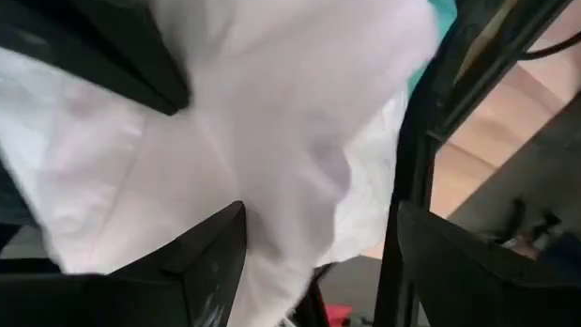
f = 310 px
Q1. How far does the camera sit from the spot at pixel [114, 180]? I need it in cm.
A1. Looking through the camera, the spot at pixel [114, 180] is about 13.3 centimetres away.

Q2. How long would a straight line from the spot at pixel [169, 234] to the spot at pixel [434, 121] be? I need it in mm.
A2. In the real scene, the spot at pixel [169, 234] and the spot at pixel [434, 121] are separated by 184 millimetres, point to point.

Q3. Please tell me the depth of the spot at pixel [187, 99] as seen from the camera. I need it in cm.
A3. Seen from the camera, the spot at pixel [187, 99] lies at a depth of 12.2 centimetres.

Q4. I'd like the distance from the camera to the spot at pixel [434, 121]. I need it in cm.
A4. The distance from the camera to the spot at pixel [434, 121] is 21.3 centimetres.

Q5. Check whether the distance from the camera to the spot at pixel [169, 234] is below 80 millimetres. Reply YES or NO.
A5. NO

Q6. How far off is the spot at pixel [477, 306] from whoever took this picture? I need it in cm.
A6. From the lens, the spot at pixel [477, 306] is about 6.5 centimetres away.

